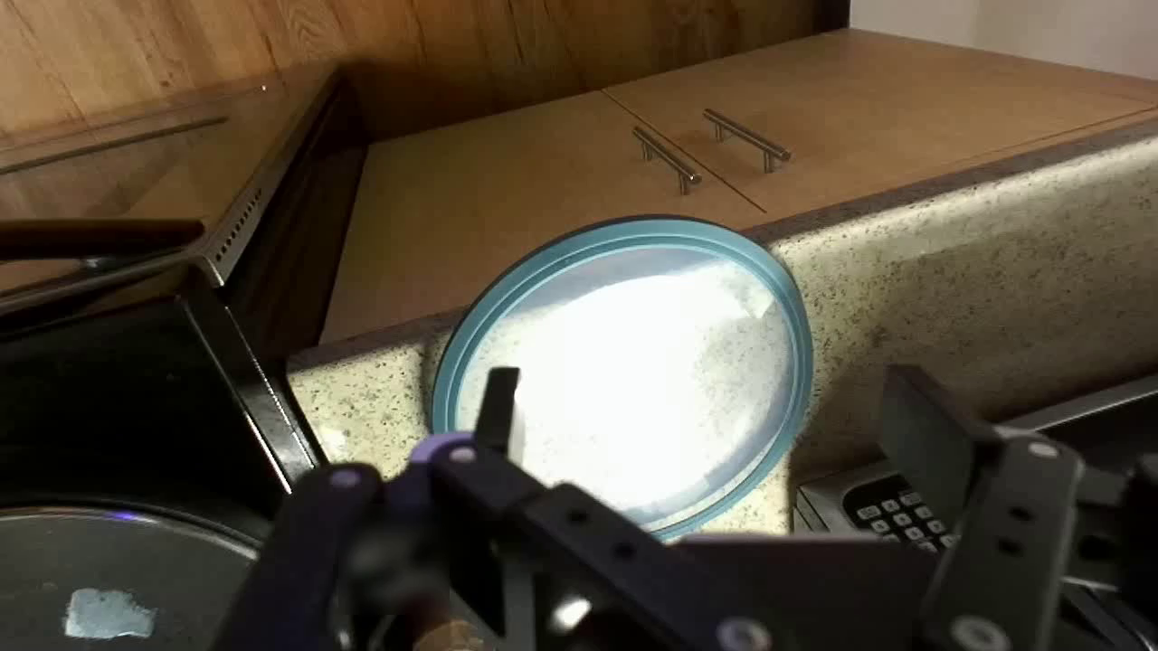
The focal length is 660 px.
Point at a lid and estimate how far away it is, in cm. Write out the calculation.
Pixel: (645, 319)
Endpoints: (489, 288), (797, 430)
Size in pixels = √((797 − 489)² + (430 − 288)²) = 339 px
Actual size ≈ 25.6 cm
Depth = focal length × actual size ÷ size in pixels = 660 × 25.6 ÷ 339 = 49.8 cm
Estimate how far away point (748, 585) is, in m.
0.086
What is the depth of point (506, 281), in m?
0.442
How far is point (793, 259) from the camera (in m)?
0.465
